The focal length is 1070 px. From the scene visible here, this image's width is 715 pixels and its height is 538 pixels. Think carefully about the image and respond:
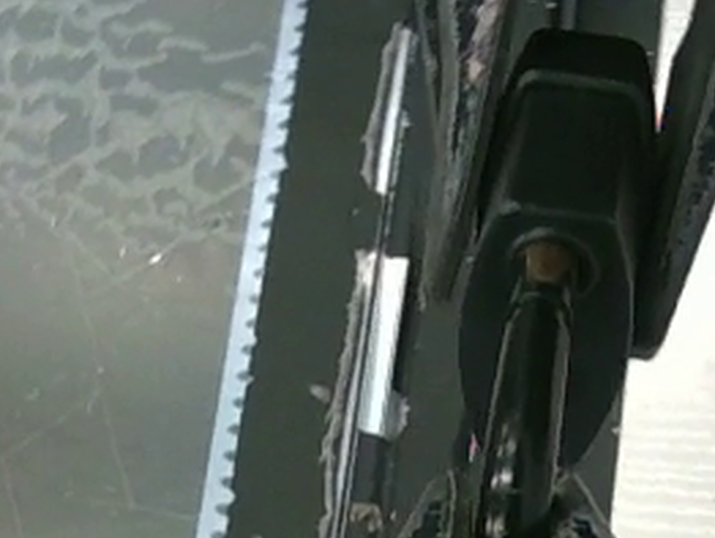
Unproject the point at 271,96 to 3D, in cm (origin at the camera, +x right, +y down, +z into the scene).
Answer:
(-3.5, -7.3, 47.7)

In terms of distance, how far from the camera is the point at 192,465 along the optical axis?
0.447m

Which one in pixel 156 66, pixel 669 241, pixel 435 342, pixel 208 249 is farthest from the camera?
pixel 156 66

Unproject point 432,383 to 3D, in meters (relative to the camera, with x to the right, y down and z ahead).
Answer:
(0.029, 0.043, 0.402)

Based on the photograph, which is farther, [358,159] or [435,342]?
[358,159]

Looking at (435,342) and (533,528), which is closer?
(533,528)

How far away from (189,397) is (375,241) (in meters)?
0.104

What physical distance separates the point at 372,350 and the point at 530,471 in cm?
29.2

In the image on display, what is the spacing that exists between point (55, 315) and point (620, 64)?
0.388m

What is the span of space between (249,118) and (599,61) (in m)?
0.324

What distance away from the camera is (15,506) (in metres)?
0.491

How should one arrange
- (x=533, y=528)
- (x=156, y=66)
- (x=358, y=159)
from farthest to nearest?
(x=156, y=66)
(x=358, y=159)
(x=533, y=528)

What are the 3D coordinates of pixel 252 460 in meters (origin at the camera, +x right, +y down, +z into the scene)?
(-0.041, 0.077, 0.431)

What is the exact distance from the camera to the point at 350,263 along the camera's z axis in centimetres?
43.2

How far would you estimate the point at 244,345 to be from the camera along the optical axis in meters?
0.449

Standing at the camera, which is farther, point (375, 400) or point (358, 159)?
point (358, 159)

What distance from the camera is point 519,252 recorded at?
0.159 meters

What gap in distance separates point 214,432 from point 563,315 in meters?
0.314

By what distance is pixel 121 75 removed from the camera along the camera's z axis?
0.527m

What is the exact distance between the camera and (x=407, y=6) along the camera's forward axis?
1.476 feet

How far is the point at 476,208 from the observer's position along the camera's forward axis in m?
0.171

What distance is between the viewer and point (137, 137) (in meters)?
0.511

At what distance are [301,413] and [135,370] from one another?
0.090 meters
